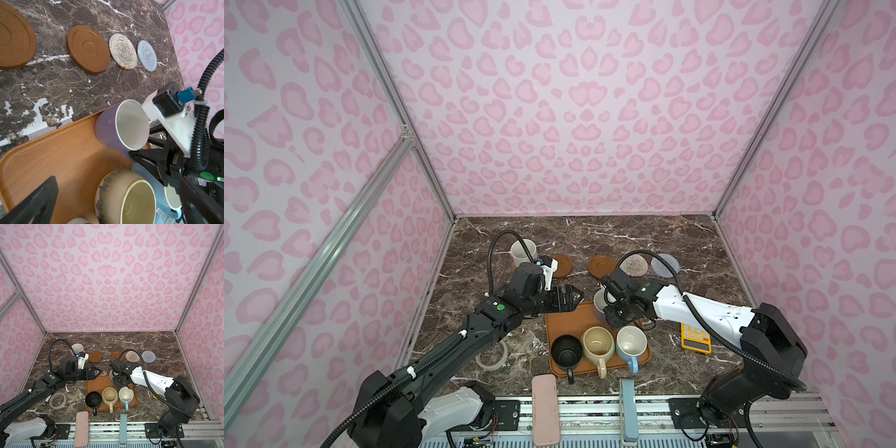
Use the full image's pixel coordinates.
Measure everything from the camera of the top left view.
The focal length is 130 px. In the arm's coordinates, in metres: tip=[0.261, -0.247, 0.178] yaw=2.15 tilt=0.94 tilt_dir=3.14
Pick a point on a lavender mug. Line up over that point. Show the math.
Lavender mug: pixel (111, 128)
Going straight down, the gripper lands at: (58, 165)
Offset right in the picture ≈ 0.061 m
Offset up in the picture ≈ 0.057 m
Picture right, in the arm's axes = (cos(yaw), sin(yaw)) = (cos(2.15), sin(2.15)) = (-0.547, 0.837)
Picture up, in the arm's axes = (-sin(yaw), cos(yaw)) = (-0.837, -0.547)
Move = offset right × picture right + offset up × picture up = 0.061 × (-0.547, 0.837) + 0.057 × (-0.837, -0.547) = (-0.081, 0.020) m
Goal = tip + move = (0.261, -0.247) + (-0.081, 0.020) = (0.180, -0.227) m
Length of the move = √((-0.081)² + 0.020²) = 0.083 m
Lined up before the move (within 0.02 m)? 0.083 ≥ 0.02, so no
